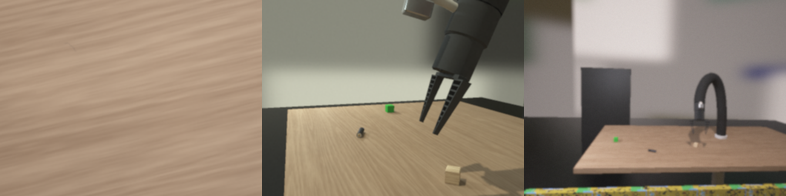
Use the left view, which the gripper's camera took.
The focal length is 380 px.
Q: Point <58, 65> closer than 40cm to the lens? Reply YES or NO.
A: YES
Q: Report the depth value at point <122, 63>. A rough figure will do. Answer in a sentence.
A: It's about 27cm away.
Q: Give me the range from the camera to point <125, 72>. A rough figure will do. Tell me briefly.
A: Looks like 27cm.
Q: how far away is point <109, 44> from the camera in this shot
A rough figure will do. Answer in a sentence.
A: The depth is 28cm.
Q: Estimate depth: point <172, 190>. A rough figure will do. Answer in a sentence.
A: It's roughly 26cm from the lens.
Q: what is distance between point <125, 72> and point <85, 113>
A rough figure will do. Tell me briefly.
A: ~4cm
Q: Give me the depth of point <85, 113>. A rough figure will do. Answer in a sentence.
A: That's 27cm.
Q: What is the depth value of point <223, 44>? A rough figure will do. Answer in a sentence.
A: The camera is 27cm from point <223, 44>.
